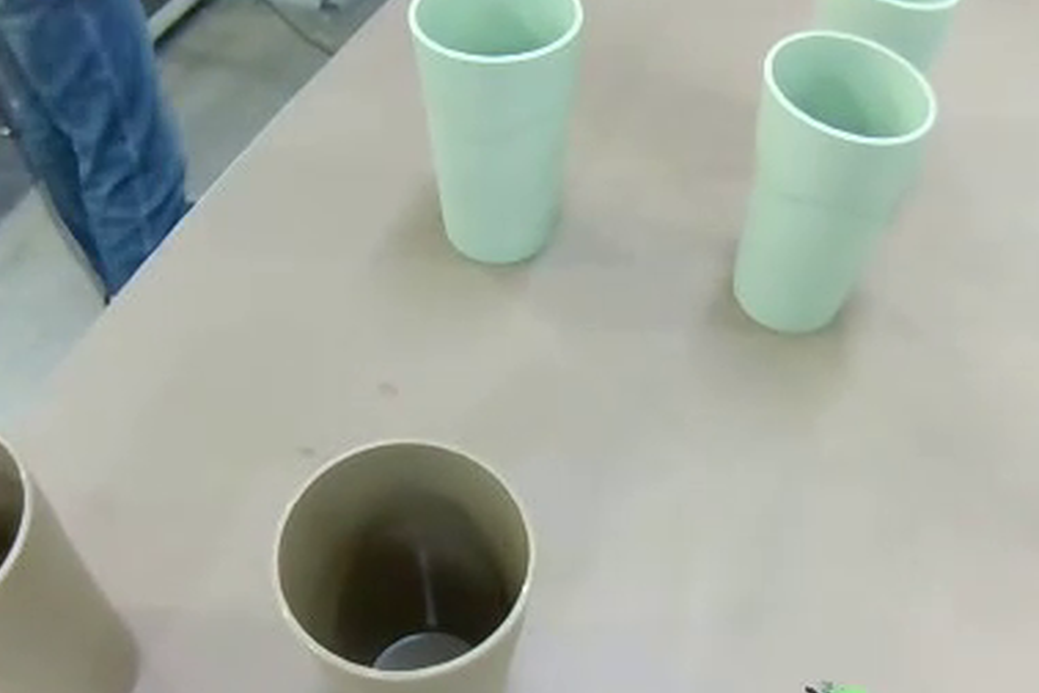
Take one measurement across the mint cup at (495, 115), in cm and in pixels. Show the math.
Actual size ≈ 7.5 cm
Edge pixels: (427, 115), (570, 115)
Apparent size = 570 − 427 = 143 px
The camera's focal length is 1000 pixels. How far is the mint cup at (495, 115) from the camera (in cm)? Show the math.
Depth = focal length × actual size ÷ apparent size = 1000 × 7.5 ÷ 143 = 52.4 cm
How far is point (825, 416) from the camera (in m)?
0.525
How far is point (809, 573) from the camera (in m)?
0.476
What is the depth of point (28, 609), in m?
0.341
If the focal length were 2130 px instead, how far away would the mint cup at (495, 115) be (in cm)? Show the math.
Depth = focal length × actual size ÷ apparent size = 2130 × 7.5 ÷ 143 = 111.7 cm
